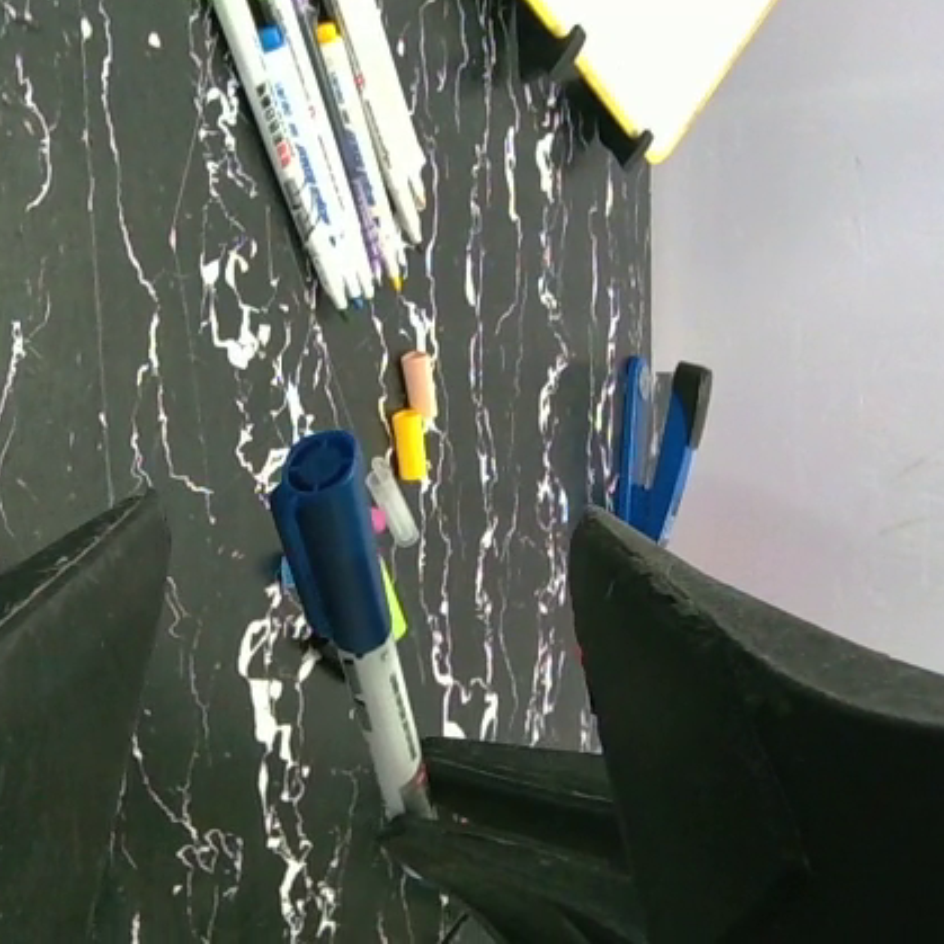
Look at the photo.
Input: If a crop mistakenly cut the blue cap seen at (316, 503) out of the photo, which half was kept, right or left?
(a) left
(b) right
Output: b
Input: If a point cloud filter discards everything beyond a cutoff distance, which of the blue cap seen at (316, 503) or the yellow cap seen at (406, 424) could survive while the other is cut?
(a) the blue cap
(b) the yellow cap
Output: a
